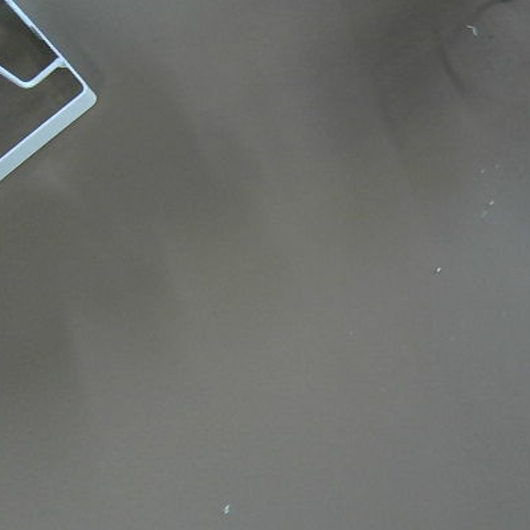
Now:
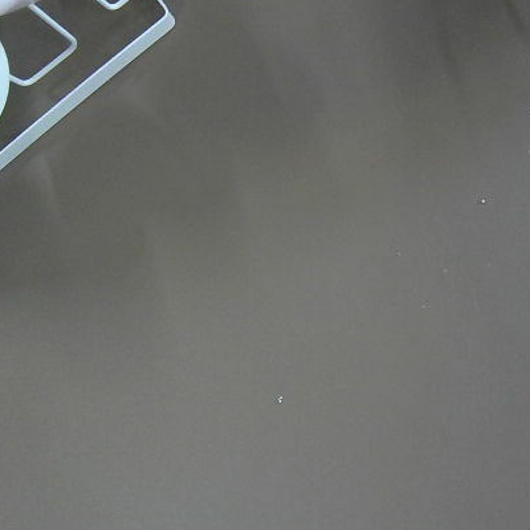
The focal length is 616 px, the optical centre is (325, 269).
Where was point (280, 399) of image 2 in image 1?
[223, 512]
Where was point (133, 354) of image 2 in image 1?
[50, 469]
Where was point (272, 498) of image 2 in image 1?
out of view
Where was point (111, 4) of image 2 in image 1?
[25, 82]
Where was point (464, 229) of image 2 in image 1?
[420, 303]
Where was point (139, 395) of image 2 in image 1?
[58, 518]
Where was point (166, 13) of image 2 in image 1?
[85, 89]
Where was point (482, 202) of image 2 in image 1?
[438, 271]
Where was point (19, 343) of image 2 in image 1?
out of view
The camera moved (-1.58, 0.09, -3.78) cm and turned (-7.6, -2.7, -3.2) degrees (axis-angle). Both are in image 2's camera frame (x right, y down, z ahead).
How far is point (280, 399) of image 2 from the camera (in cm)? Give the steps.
Match in image 1: (223, 512)
Lens distortion: small
Without the rotation = (223, 512) rotated by (7.6, 2.7, 3.2) degrees = (246, 416)
Parallax in x = 246 - 280 = -34 px
Pixels from centre = 246 - 325 = -79 px
Depth = (focal length · move right - pixels from centre · move ahead) / parallax = (616 · (-1.58) - (-79) · (-3.78)) / (-34) = (-973.28 - 298.62) / (-34) = -1271.9 / (-34) = 37.4 cm
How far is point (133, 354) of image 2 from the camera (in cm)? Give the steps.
Match in image 1: (50, 469)
Lens distortion: small
Without the rotation = (50, 469) rotated by (7.6, 2.7, 3.2) degrees = (84, 365)
Parallax in x = 84 - 133 = -49 px
Pixels from centre = 84 - 325 = -241 px
Depth = (focal length · move right - pixels from centre · move ahead) / parallax = (616 · (-1.58) - (-241) · (-3.78)) / (-49) = (-973.28 - 910.98) / (-49) = -1884.26 / (-49) = 38.5 cm
